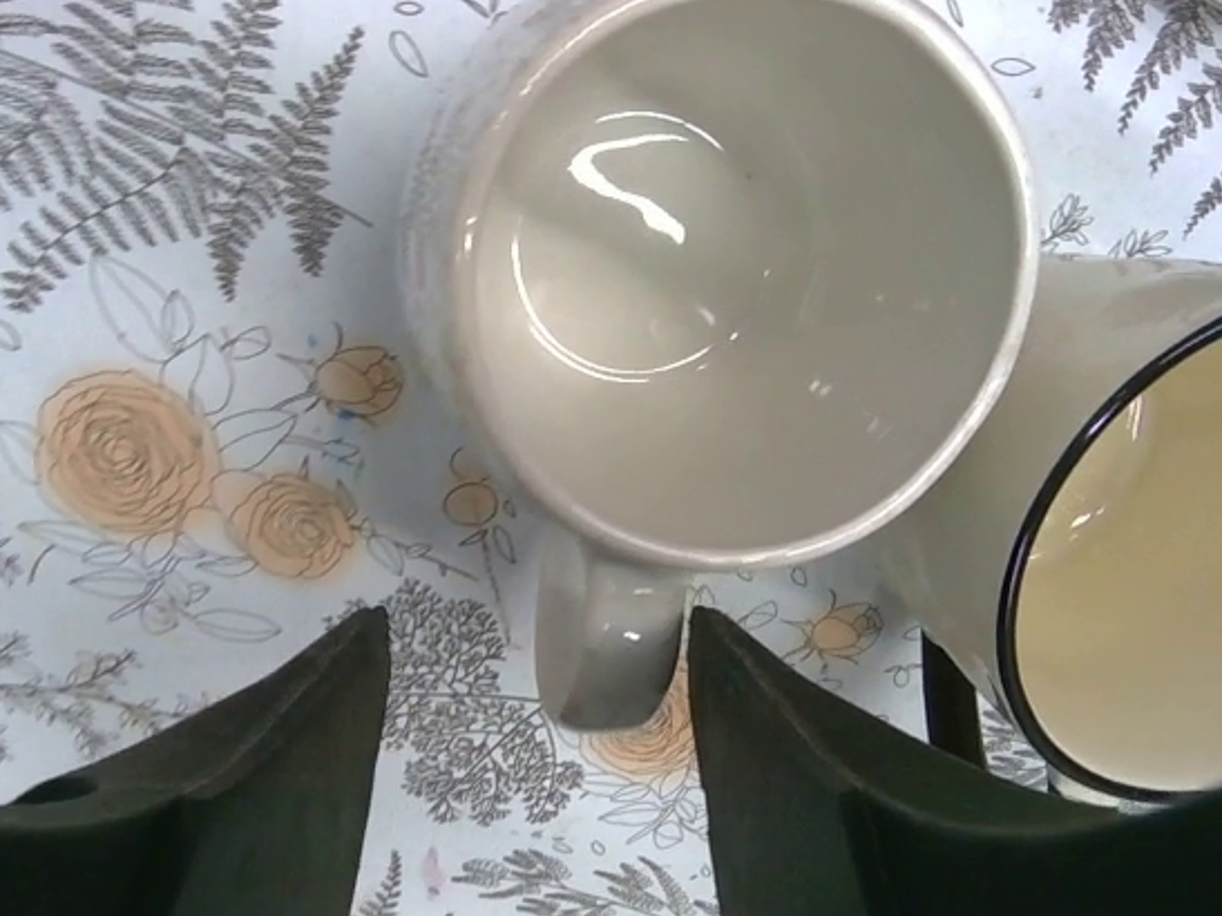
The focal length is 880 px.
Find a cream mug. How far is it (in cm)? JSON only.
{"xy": [622, 246], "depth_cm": 18.9}
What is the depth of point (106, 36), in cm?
17.0
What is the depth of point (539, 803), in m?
0.25
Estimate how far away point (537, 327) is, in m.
0.19
